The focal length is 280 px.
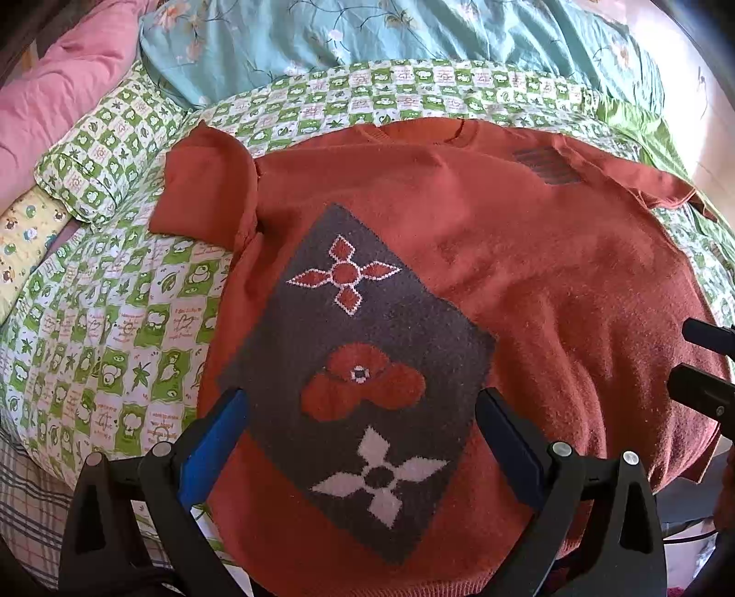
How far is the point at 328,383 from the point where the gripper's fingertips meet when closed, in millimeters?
39

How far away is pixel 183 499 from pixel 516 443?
0.101 metres

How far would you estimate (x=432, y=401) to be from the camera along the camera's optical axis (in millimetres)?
155

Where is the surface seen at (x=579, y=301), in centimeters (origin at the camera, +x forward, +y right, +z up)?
(17.3, 16.8, 0.6)

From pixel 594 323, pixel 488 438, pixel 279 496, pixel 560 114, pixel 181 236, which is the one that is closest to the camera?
pixel 488 438

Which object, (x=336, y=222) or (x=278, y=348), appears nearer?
(x=278, y=348)

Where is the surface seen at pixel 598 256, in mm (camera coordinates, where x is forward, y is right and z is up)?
(191, 218, 49)

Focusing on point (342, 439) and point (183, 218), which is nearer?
point (342, 439)

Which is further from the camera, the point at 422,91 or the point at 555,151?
the point at 422,91

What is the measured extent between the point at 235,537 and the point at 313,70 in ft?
2.274

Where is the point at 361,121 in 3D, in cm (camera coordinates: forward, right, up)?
(37.0, -0.1, 28.9)

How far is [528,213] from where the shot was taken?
0.234m

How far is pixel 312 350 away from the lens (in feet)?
0.564

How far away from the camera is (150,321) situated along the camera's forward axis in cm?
21.0

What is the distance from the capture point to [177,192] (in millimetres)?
315

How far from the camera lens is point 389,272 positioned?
0.197 m

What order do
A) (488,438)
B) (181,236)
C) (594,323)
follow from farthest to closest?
(181,236) → (594,323) → (488,438)

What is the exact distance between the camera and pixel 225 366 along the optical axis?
0.536 feet

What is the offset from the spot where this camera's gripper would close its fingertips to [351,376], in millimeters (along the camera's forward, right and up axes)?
(34, -6, -5)

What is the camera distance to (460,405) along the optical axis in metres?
0.151

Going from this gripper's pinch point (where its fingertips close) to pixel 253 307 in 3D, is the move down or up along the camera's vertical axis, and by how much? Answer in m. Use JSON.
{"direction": "up", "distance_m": 0.036}

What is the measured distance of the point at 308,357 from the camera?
6.69 inches

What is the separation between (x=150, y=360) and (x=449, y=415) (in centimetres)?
23.0

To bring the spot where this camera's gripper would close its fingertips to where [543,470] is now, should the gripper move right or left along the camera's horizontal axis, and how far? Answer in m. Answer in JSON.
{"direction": "right", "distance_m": 0.052}

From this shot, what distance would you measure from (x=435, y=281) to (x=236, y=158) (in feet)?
1.041

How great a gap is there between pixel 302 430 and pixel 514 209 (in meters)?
0.264

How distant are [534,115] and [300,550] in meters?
0.640
